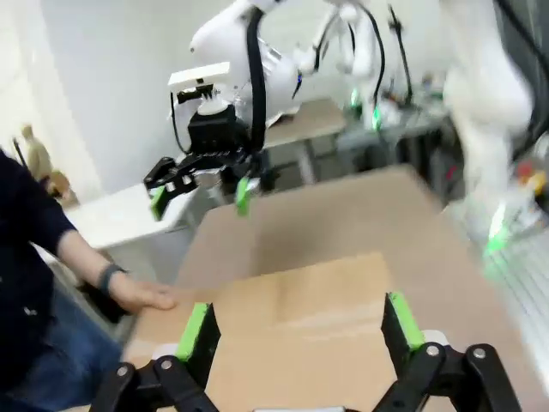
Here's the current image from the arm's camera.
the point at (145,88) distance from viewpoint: 2.21m
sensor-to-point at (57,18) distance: 1.27m
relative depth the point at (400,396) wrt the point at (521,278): -0.41m
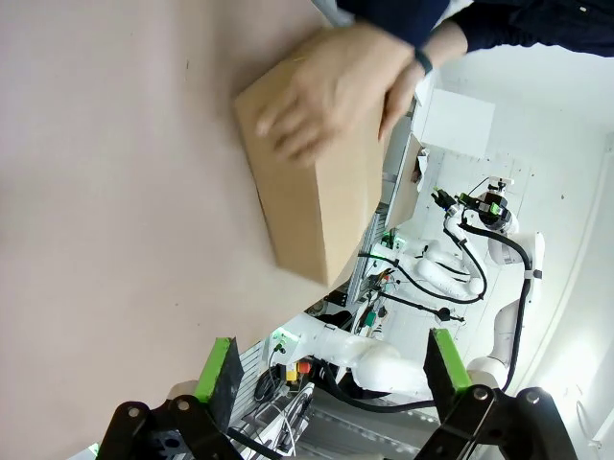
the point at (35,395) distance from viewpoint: 0.23m
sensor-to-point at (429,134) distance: 2.10m
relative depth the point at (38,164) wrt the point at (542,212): -2.59m
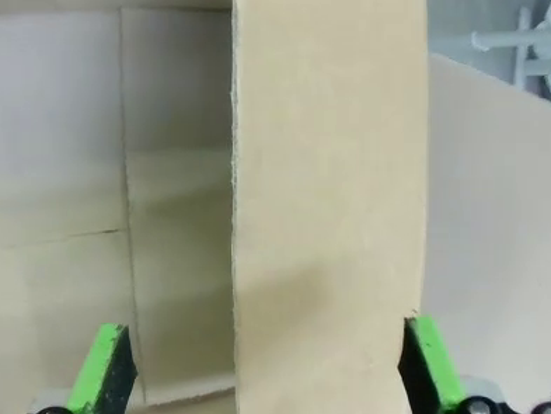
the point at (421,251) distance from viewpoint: 0.24m
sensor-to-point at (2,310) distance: 0.25m
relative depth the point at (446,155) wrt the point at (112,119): 0.12m
